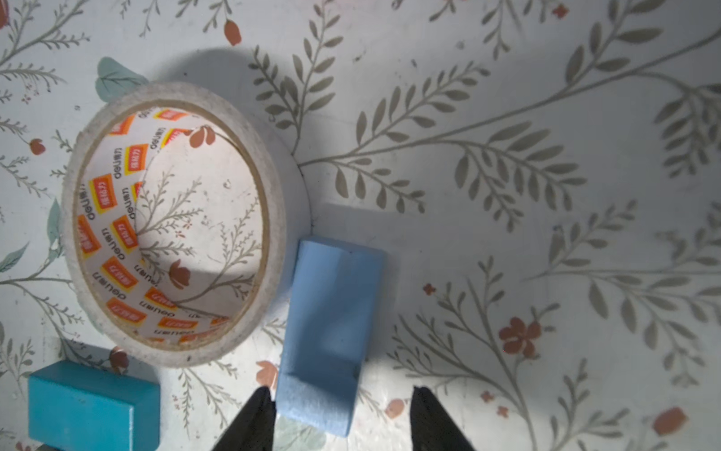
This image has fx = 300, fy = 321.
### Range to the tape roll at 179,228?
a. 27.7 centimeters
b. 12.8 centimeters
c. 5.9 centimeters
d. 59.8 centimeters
b

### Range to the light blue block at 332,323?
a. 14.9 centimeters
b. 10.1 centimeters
b

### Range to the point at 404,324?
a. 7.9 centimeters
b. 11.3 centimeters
b

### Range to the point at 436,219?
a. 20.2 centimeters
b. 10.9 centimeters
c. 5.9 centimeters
b

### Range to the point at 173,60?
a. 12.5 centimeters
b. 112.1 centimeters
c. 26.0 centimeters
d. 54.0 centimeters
a

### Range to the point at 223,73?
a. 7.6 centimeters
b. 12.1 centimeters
b

